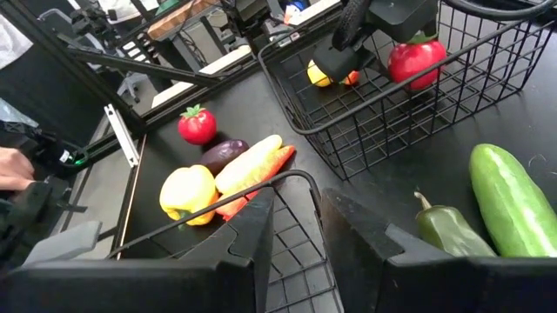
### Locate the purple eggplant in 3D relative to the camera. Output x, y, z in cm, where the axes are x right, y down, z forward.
[-7.4, -0.8, 44.2]

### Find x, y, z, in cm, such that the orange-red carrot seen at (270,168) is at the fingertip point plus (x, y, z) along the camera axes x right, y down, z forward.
[-2.0, 0.1, 29.0]

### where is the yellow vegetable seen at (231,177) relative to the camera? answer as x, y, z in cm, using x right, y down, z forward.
[-6.4, 3.3, 39.8]

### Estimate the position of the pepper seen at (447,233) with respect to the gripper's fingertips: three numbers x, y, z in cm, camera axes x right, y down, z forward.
[13.1, 4.7, 12.5]

